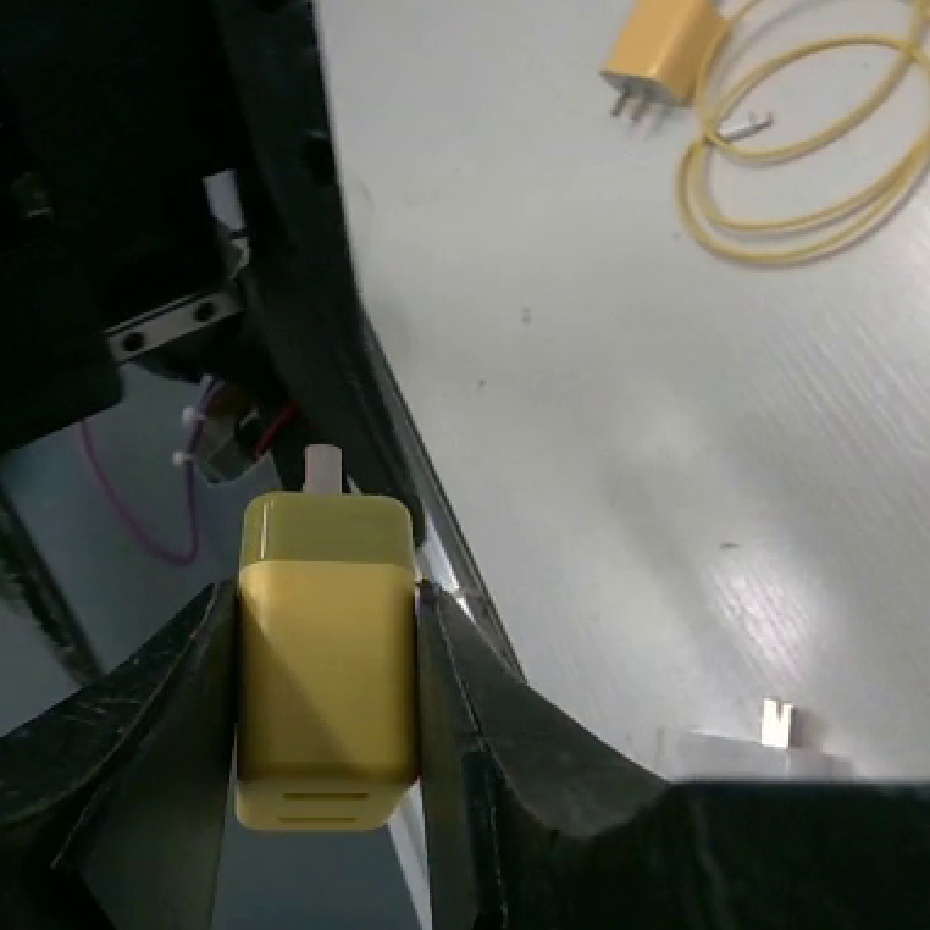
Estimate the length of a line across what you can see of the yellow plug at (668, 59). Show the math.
Real size ≈ 4.1 cm
Endpoints: (620, 36), (697, 74)
Size in the image = √((697 − 620)² + (74 − 36)²) = 86 px
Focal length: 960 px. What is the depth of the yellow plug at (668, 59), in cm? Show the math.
Depth = focal length × real size / size in the image = 960 × 4.1 / 86 = 45.8 cm
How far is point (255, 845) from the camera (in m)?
0.065
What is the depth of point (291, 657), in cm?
11.0
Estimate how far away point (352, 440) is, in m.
0.208
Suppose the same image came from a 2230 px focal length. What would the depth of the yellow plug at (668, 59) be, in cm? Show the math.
Depth = focal length × real size / size in the image = 2230 × 4.1 / 86 = 106.3 cm
